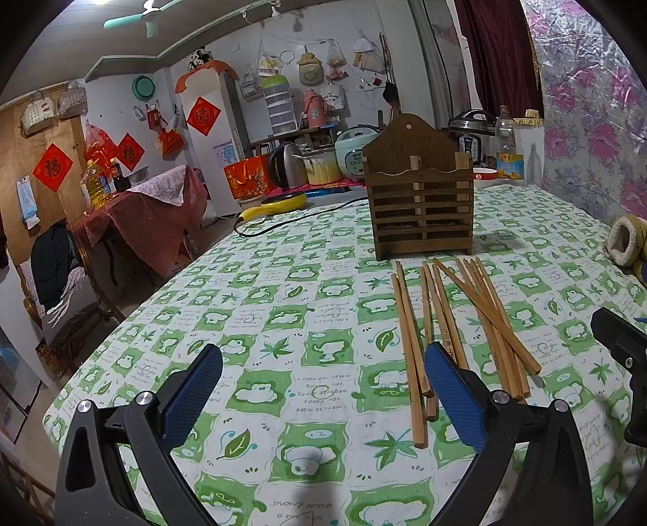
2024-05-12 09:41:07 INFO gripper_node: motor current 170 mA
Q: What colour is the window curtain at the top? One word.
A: Maroon
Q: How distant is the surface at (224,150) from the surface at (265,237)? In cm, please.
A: around 220.3 cm
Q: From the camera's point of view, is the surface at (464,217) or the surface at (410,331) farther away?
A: the surface at (464,217)
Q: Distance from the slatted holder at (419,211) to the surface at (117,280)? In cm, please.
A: around 232.5 cm
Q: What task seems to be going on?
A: Putting chopsticks in a holder
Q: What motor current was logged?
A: 170 mA
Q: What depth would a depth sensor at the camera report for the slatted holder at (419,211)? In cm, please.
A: around 30.3 cm
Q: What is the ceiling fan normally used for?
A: It moves air around to cool the room.
